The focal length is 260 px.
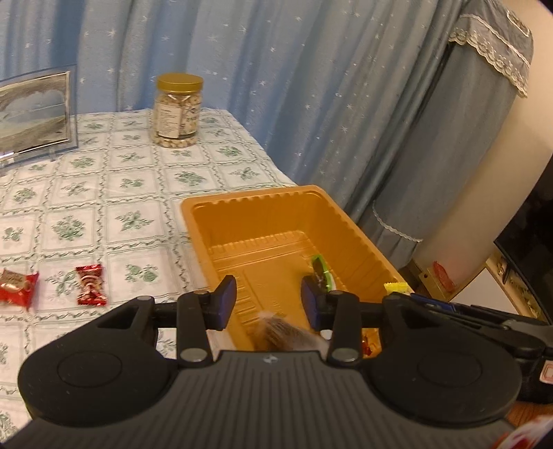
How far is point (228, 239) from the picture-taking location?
1.121 feet

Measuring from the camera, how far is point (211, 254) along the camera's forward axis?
322 millimetres

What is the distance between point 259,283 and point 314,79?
753mm

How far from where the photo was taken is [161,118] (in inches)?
17.74

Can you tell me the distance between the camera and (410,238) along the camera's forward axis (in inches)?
48.44

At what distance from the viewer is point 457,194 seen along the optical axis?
1042 mm

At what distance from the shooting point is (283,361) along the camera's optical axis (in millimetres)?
59

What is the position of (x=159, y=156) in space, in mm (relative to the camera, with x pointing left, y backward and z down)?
(211, -456, -121)

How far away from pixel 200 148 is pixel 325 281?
1.226 feet

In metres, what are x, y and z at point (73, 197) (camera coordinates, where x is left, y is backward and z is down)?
(0.303, -0.315, -0.033)

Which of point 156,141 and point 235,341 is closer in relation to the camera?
point 235,341

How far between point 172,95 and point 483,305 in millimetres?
1439

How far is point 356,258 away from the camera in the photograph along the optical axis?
0.33 m

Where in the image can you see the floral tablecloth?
(121, 193)

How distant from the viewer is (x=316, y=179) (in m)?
1.32

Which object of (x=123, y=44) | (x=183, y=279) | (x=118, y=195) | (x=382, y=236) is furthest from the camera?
(x=382, y=236)

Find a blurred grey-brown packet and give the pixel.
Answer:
(283,333)

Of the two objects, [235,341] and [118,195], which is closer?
[235,341]

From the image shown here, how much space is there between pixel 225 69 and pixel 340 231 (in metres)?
0.60
